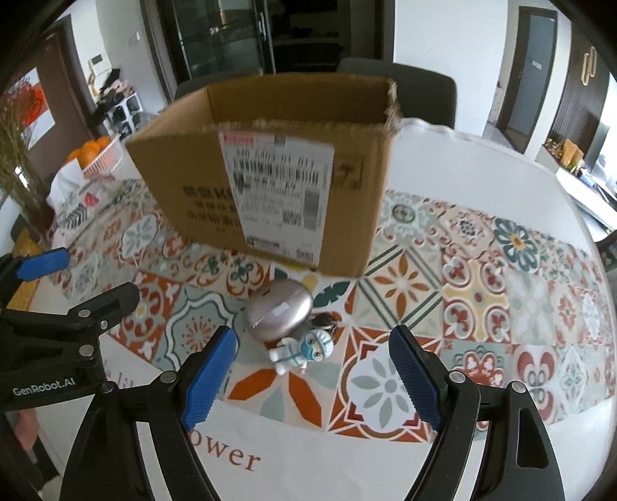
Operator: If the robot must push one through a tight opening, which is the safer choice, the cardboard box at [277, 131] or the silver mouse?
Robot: the silver mouse
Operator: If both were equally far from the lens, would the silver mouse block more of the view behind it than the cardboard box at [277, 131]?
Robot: no
